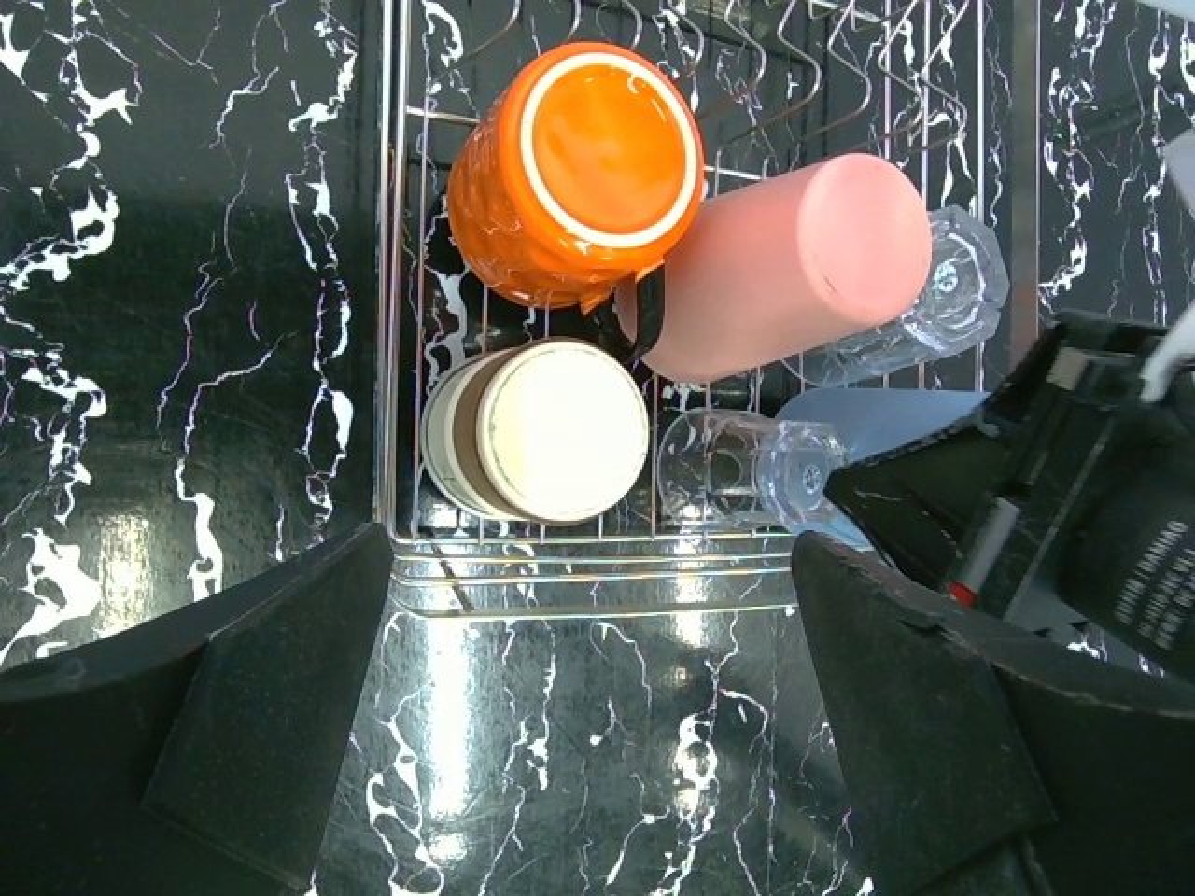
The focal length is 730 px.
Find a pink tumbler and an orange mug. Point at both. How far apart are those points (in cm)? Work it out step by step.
Pink tumbler: at (803, 260), depth ~ 24.8 cm
Orange mug: at (574, 185), depth ~ 26.0 cm
Gap across the image ~ 8.4 cm
Depth gap = 26.0 - 24.8 = 1.2 cm
Distance = sqrt(gap across the image**2 + depth gap**2) = sqrt(8.4**2 + 1.2**2) = 8.5 cm
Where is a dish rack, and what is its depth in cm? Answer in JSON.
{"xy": [790, 83], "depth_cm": 43.3}
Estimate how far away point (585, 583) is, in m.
0.383
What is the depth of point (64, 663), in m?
0.077
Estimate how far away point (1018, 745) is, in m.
0.071
